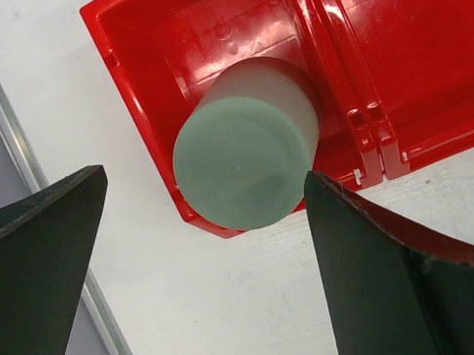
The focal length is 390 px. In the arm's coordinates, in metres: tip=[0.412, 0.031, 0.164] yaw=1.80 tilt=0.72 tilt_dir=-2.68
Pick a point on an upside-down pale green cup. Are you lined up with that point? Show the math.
Upside-down pale green cup: at (245, 144)
Going straight down, the gripper lands at: (215, 163)
Error right in the image ~ 0.013 m
Error up in the image ~ 0.009 m
Image right, in the arm's axes = (cos(yaw), sin(yaw)) = (cos(1.80), sin(1.80)) = (-0.227, 0.974)
Image up, in the arm's axes = (-sin(yaw), cos(yaw)) = (-0.974, -0.227)
Move = error right * image right + error up * image up = 0.013 * (-0.227, 0.974) + 0.009 * (-0.974, -0.227) = (-0.012, 0.011) m
Target = tip + move = (0.412, 0.031) + (-0.012, 0.011) = (0.400, 0.042) m
Length of the move = sqrt((-0.012)**2 + 0.011**2) = 0.016 m
Lined up (within 0.02 m)? 0.016 < 0.02, so yes
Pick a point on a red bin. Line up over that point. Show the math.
Red bin: at (149, 30)
Going straight down, the gripper lands at: (215, 163)
Error right in the image ~ -0.074 m
Error up in the image ~ 0.066 m
Image right, in the arm's axes = (cos(yaw), sin(yaw)) = (cos(1.80), sin(1.80)) = (-0.227, 0.974)
Image up, in the arm's axes = (-sin(yaw), cos(yaw)) = (-0.974, -0.227)
Move = error right * image right + error up * image up = -0.074 * (-0.227, 0.974) + 0.066 * (-0.974, -0.227) = (-0.047, -0.087) m
Target = tip + move = (0.412, 0.031) + (-0.047, -0.087) = (0.365, -0.056) m
Length of the move = sqrt((-0.047)**2 + (-0.087)**2) = 0.099 m
Lined up before the move (within 0.02 m)? 0.099 >= 0.02, so no
